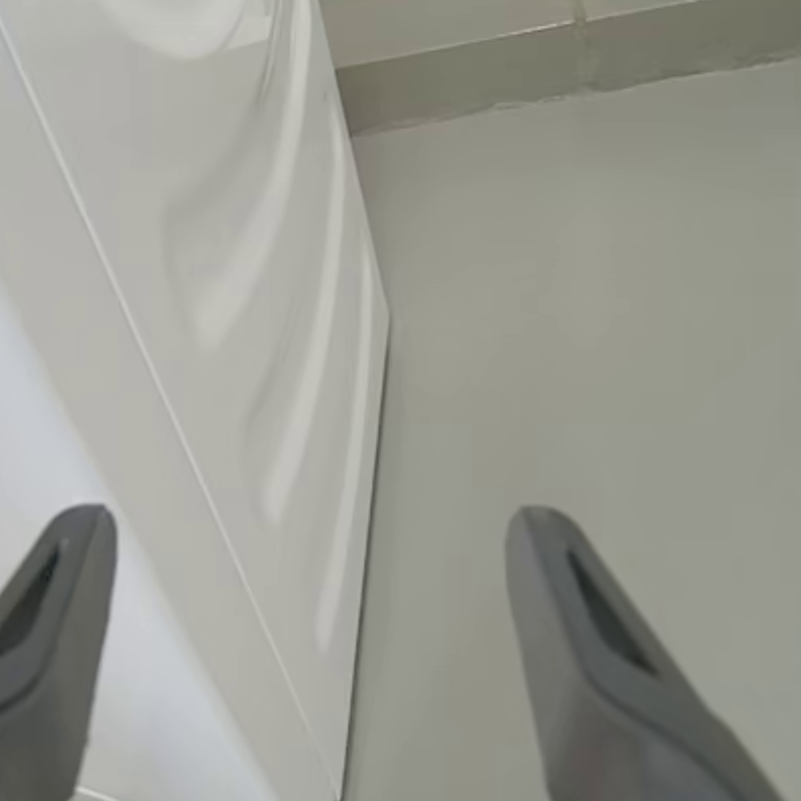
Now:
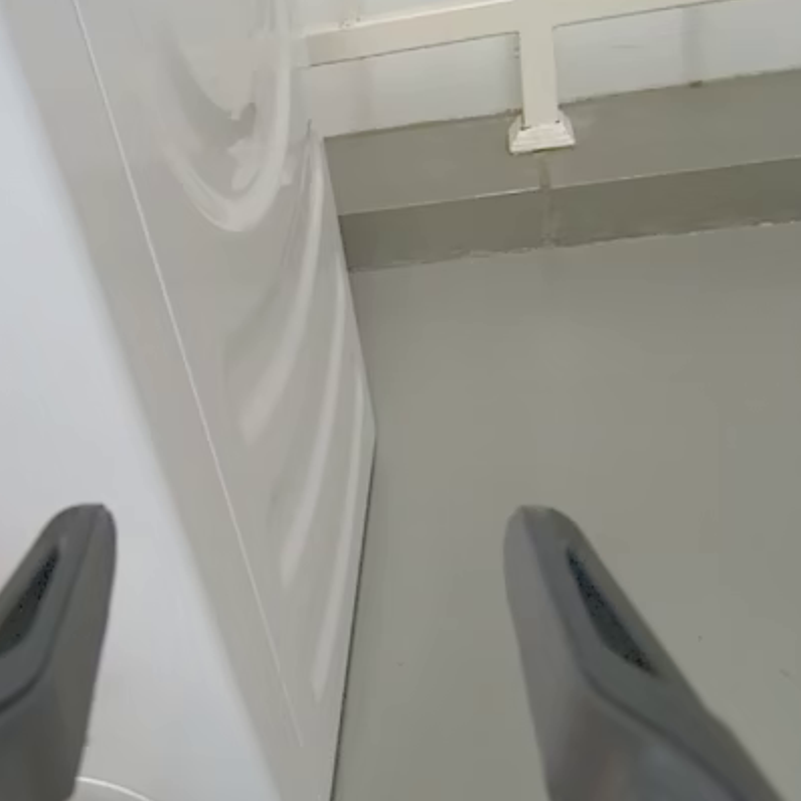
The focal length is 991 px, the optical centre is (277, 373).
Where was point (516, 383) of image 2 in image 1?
[549, 253]
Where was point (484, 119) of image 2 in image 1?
out of view
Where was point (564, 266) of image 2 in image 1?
[601, 115]
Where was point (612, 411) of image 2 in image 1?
[665, 280]
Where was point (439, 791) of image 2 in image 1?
[474, 750]
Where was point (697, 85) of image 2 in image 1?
out of view
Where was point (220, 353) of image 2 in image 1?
[156, 224]
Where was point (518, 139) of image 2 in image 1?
out of view
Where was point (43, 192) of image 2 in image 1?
out of view
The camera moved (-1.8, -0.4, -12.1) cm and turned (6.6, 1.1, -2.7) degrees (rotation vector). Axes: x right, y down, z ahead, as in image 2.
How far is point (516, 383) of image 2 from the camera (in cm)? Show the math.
Match in image 1: (549, 253)
Lens distortion: small
Corrected for the turn = (549, 253) rotated by (-6.6, -1.1, 2.7) degrees = (530, 380)
Disparity in x = 530 - 516 = 14 px
Pixels from centre = 530 - 277 = 253 px
Depth = (focal length * move right - pixels from centre * move ahead) / disparity = (991 * (-1.8) - 253 * (-12.1)) / 14 = (-1783.8 - (-3061.3)) / 14 = 1277.5 / 14 = 91.2 cm
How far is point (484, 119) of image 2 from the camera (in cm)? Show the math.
Match in image 1: out of view, so can't triangulate
Depth by eye: about 117.8 cm
